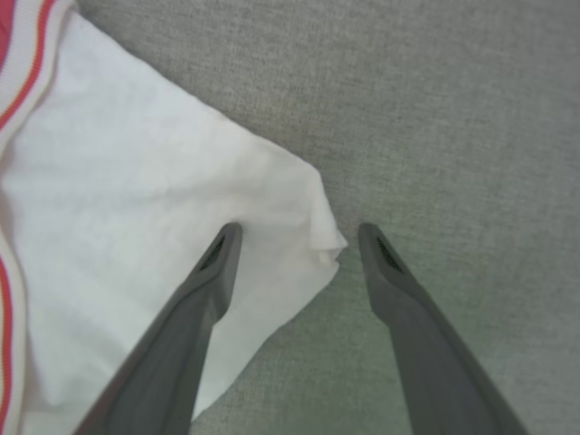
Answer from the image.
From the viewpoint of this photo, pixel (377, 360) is 12.1 cm away.
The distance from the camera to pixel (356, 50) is 10.6 cm.
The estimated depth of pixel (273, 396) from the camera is 12.1 cm.
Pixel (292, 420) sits 12.3 cm from the camera.
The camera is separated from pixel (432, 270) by 11.7 cm.
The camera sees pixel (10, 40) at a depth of 9.4 cm.
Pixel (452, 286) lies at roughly 11.9 cm from the camera.
